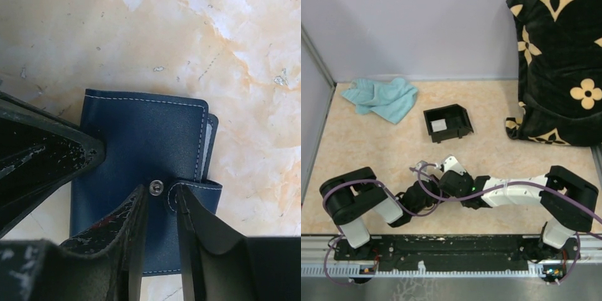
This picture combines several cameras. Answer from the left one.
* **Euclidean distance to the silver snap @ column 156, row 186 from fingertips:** 0.6cm
